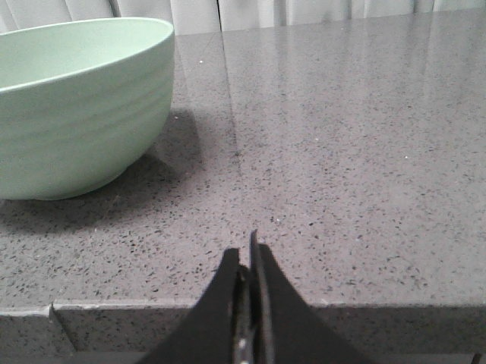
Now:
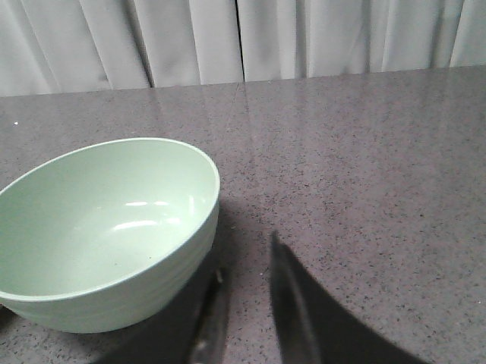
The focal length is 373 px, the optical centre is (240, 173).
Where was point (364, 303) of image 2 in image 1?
[345, 176]
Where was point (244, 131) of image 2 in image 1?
[219, 64]
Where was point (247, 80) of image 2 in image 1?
[224, 30]
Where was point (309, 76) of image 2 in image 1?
[289, 24]
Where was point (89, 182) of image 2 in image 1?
[30, 72]
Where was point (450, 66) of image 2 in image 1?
[434, 10]
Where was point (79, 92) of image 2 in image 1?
hidden
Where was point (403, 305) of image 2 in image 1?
[391, 175]
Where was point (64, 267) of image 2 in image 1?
out of view
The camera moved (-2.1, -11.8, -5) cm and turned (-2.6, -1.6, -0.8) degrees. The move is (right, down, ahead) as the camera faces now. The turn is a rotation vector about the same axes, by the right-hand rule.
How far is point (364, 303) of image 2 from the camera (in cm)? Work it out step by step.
In image 1: (345, 176)
Lens distortion: small
With the camera's turn undone = (345, 176) rotated by (2.6, 1.6, 0.8) degrees = (356, 161)
Parallax in y = 161 - 303 = -142 px
Pixels from centre = 161 - 173 = -12 px
Depth = (focal length × move down - pixels from centre × move ahead) / parallax = (373 × (-11.8) - (-12) × (-5)) / (-142) = (-4401.4 - 60) / (-142) = -4461.4 / (-142) = 31.4 cm
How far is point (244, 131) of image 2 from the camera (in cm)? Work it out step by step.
In image 1: (219, 64)
Lens distortion: small
With the camera's turn undone = (219, 64) rotated by (2.6, 1.6, 0.8) degrees = (231, 45)
Parallax in y = 45 - 131 = -86 px
Pixels from centre = 45 - 173 = -128 px
Depth = (focal length × move down - pixels from centre × move ahead) / parallax = (373 × (-11.8) - (-128) × (-5)) / (-86) = (-4401.4 - 640) / (-86) = -5041.4 / (-86) = 58.6 cm
